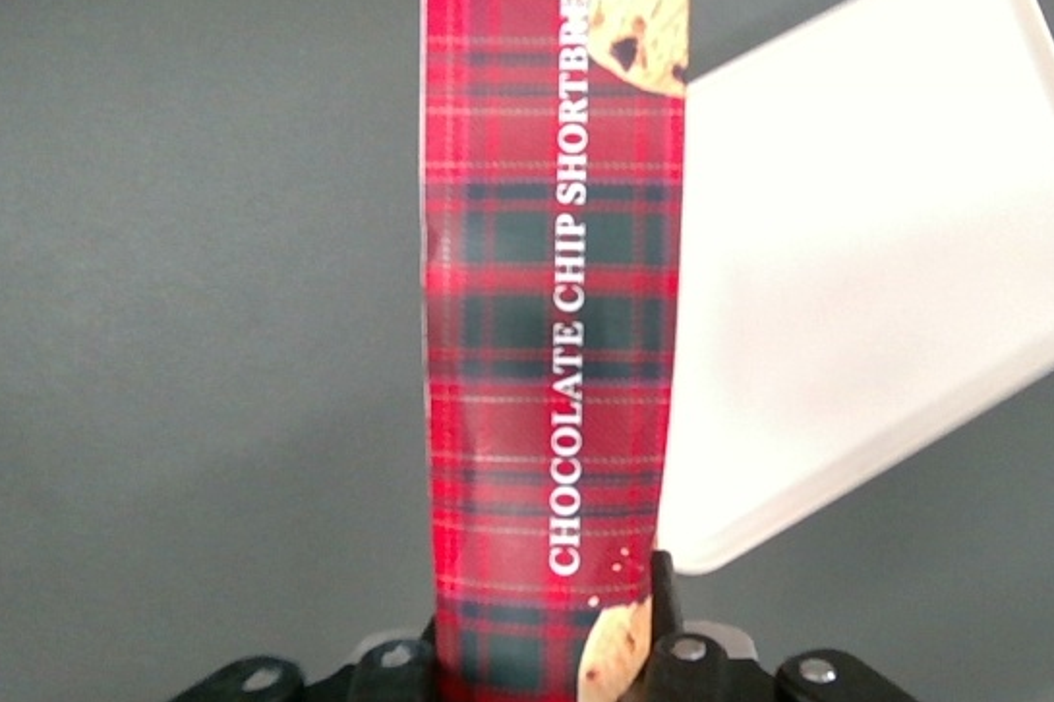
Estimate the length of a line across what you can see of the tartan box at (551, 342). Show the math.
Actual size ≈ 3.7 cm
Endpoints: (426, 341), (671, 344)
Size in the image = √((671 - 426)² + (344 - 341)²) = 245 px
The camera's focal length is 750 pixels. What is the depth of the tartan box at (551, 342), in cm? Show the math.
Distance from the camera = focal length × actual size / size in the image = 750 × 3.7 / 245 = 11.3 cm
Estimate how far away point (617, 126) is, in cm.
10.8
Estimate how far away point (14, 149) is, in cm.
39.6
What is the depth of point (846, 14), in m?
0.457
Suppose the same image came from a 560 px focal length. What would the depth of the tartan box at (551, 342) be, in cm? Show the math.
Distance from the camera = focal length × actual size / size in the image = 560 × 3.7 / 245 = 8.5 cm
